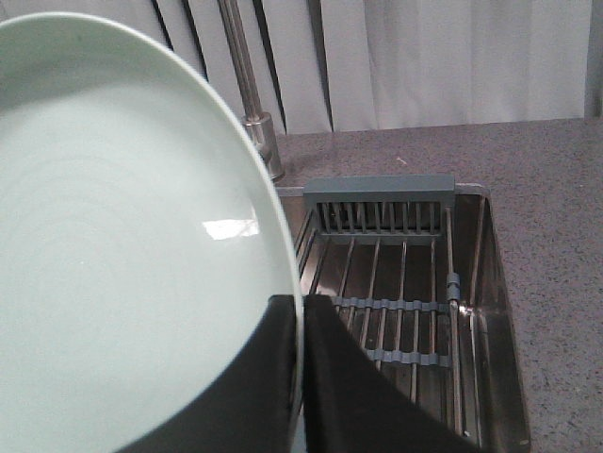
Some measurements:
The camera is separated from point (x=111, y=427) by 0.156 metres.
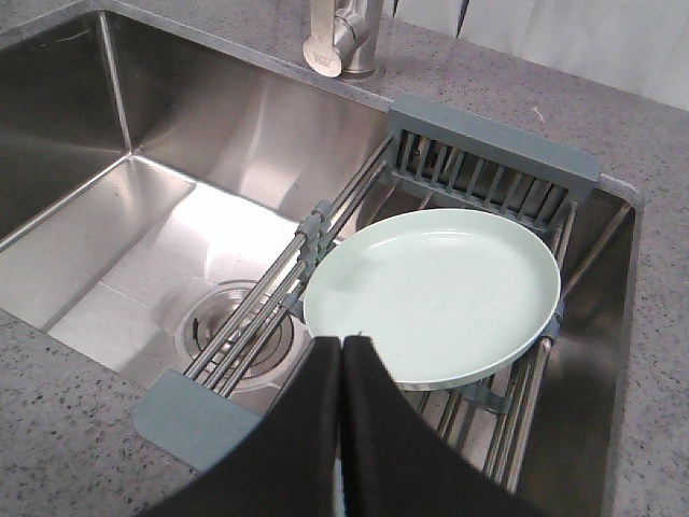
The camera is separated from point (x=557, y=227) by 0.486 metres.
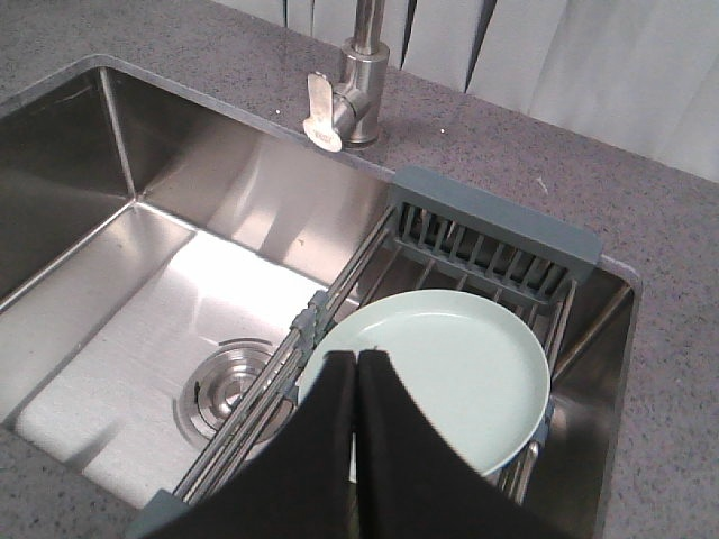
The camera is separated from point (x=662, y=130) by 0.554 metres.
